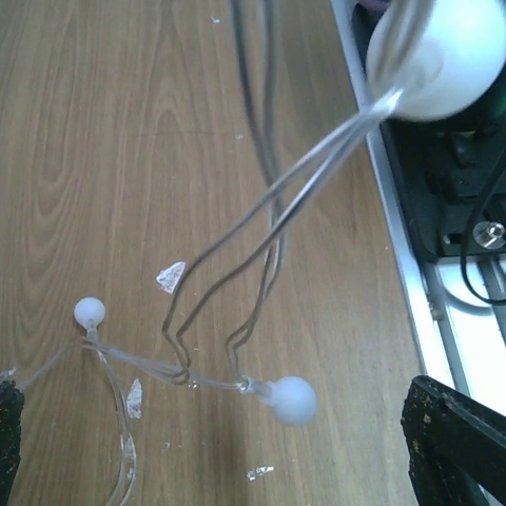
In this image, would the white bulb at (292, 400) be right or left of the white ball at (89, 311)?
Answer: Right.
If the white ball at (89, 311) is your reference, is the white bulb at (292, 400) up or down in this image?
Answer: Down.
